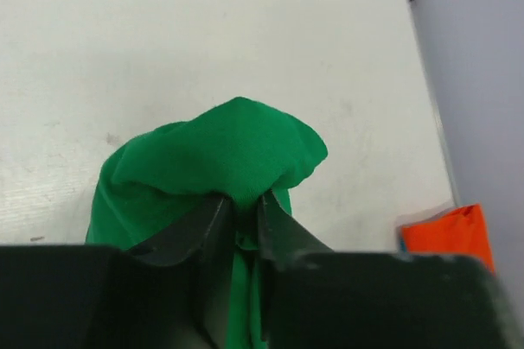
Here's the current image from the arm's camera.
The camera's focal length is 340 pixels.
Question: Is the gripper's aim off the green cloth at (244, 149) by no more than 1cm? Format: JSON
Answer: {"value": false}

